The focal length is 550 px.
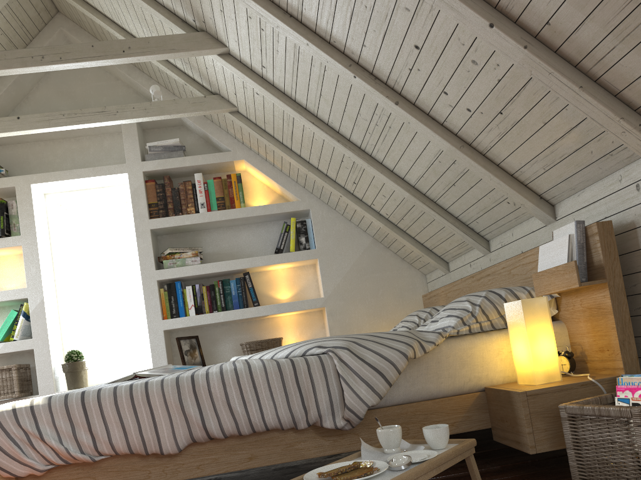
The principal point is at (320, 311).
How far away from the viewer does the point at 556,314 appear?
1.85 meters

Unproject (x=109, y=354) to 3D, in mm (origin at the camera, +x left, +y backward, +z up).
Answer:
(1447, -3781, -297)

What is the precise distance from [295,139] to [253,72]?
0.49 meters

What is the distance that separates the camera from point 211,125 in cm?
360

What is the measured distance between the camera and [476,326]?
1.81 meters

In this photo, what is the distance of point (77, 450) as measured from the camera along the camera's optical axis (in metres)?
1.59

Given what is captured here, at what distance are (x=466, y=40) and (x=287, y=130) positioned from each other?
153 cm

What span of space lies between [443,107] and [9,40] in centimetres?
296

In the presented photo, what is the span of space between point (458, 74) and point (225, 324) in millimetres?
2439

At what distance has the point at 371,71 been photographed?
1.94 meters

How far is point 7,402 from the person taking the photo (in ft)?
11.0

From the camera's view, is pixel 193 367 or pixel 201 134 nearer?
pixel 193 367

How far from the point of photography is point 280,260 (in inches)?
140

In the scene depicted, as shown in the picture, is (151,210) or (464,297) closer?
(464,297)

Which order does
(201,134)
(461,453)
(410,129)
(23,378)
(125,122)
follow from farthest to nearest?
(201,134) > (23,378) > (125,122) > (410,129) > (461,453)

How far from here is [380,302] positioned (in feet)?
11.8

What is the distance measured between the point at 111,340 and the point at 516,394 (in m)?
3.01

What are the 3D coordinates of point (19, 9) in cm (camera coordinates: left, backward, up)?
(180, -330, 181)

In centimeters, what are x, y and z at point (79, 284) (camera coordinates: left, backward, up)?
(166, -380, 19)

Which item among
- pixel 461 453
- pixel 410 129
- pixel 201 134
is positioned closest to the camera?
pixel 461 453

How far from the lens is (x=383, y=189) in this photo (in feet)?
9.18

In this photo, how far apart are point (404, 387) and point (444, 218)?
1.10 meters

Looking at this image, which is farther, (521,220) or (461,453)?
(521,220)
